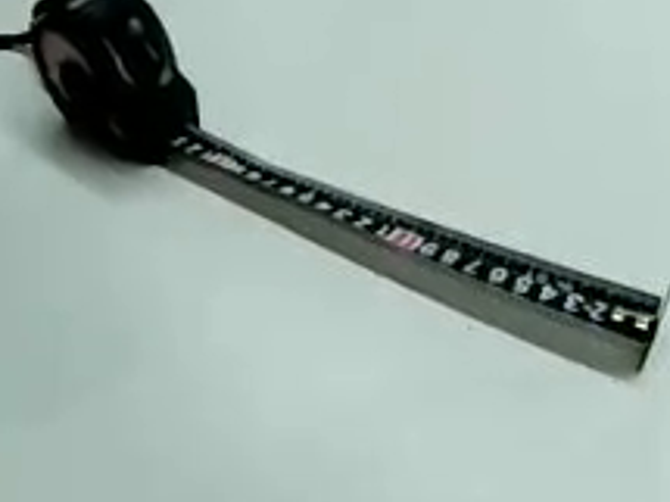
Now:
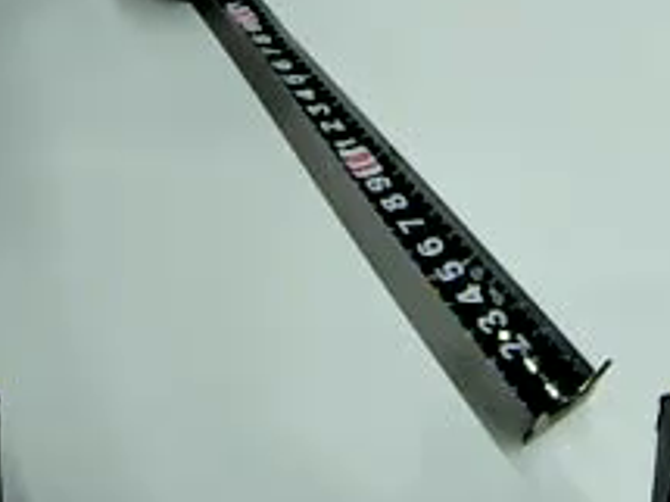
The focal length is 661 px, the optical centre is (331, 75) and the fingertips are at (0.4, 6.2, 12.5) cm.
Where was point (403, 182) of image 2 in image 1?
[447, 240]
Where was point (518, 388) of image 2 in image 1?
[624, 334]
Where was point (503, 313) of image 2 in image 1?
[577, 294]
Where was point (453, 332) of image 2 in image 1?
[542, 321]
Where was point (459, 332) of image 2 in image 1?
[550, 320]
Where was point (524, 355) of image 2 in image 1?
[609, 312]
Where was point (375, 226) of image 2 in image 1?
[442, 280]
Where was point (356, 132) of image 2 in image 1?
[385, 220]
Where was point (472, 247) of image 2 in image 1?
[528, 262]
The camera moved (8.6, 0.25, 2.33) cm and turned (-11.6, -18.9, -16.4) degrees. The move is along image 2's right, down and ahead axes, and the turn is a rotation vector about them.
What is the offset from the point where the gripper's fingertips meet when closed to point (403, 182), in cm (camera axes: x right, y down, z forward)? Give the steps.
In image 1: (447, 240)
Lens distortion: small
Without the rotation = (447, 240) rotated by (11.6, 18.9, 16.4) degrees = (645, 174)
Disparity in x = 645 - 403 = 242 px
Pixels from centre = 645 - 331 = 314 px
Depth = (focal length × move right - pixels from centre × move ahead) / disparity = (661 × 8.6 - 314 × 2.33) / 242 = (5684.6 - 731.62) / 242 = 4952.98 / 242 = 20.5 cm
Right of the camera = (x - centre x) × depth / focal length = (403 - 331) × 20.5 / 661 = 2.2 cm
Down from the camera = (y - centre y) × depth / focal length = (182 - 75) × 20.5 / 661 = 3.3 cm
From the fingertips = (right, down, depth) - fingertips = (2.2, 3.3, 20.5) - (0.4, 6.2, 12.5) = (1.8, -2.9, 8.0) cm
Would closing now pinch that exact spot? no
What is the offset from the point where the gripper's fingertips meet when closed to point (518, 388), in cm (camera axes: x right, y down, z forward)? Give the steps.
In image 1: (624, 334)
Lens distortion: large, but it mostly cancels out here
Without the rotation = (624, 334) rotated by (11.6, 18.9, 16.4) degrees = (814, 339)
Disparity in x = 814 - 518 = 296 px
Pixels from centre = 814 - 331 = 483 px
Depth = (focal length × move right - pixels from centre × move ahead) / disparity = (661 × 8.6 - 483 × 2.33) / 296 = (5684.6 - 1125.39) / 296 = 4559.21 / 296 = 15.4 cm
Right of the camera ≈ 4.9 cm
Down from the camera ≈ 8.2 cm
From the fingertips = (right, down, depth) - fingertips = (4.9, 8.2, 15.4) - (0.4, 6.2, 12.5) = (4.5, 2.0, 2.9) cm
Would closing now pinch that exact spot? no
